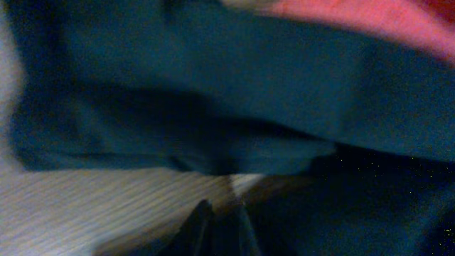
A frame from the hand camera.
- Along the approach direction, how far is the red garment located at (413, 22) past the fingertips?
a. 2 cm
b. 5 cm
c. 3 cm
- b
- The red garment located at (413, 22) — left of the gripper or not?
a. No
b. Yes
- a
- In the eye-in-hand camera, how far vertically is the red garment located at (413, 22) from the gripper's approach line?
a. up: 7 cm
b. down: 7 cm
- a
